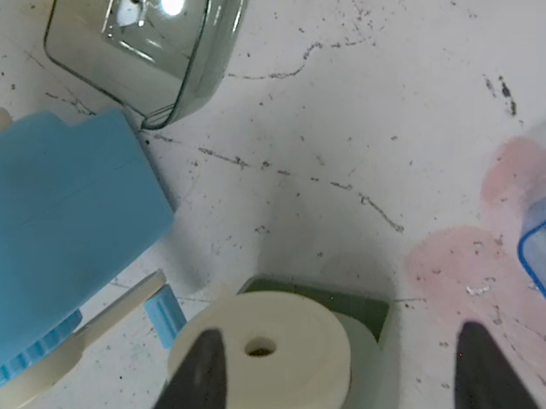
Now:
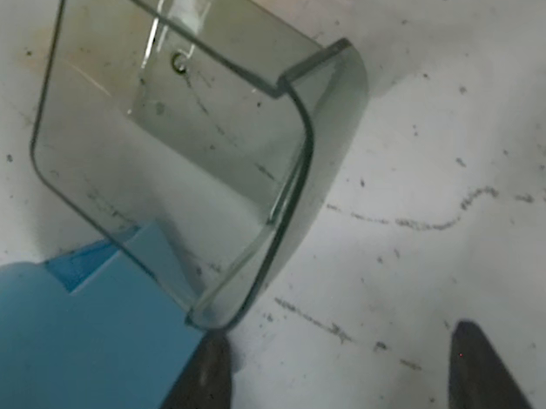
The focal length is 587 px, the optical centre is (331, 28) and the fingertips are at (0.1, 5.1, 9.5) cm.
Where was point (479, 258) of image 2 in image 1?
[316, 88]
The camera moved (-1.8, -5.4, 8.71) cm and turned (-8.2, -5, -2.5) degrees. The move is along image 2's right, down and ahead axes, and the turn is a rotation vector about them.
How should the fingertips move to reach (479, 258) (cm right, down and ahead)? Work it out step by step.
Match in image 1: (316, 88)
Lens distortion: small
Without the rotation = (316, 88) rotated by (8.2, 5, 2.5) degrees = (367, 4)
Disparity in y = 4 - 258 = -254 px
Pixels from centre = 4 - 28 = -24 px
Depth = (focal length * move down - pixels from centre * move ahead) / disparity = (587 * (-5.4) - (-24) * 8.71) / (-254) = (-3169.8 - (-209.04)) / (-254) = -2960.76 / (-254) = 11.7 cm
Right of the camera ~ 2.9 cm
Down from the camera ~ 4.3 cm
From the fingertips = (right, down, depth) - fingertips = (2.9, 4.3, 11.7) - (0.1, 5.1, 9.5) = (2.8, -0.8, 2.2) cm
Would the fingertips close on that exact spot? no
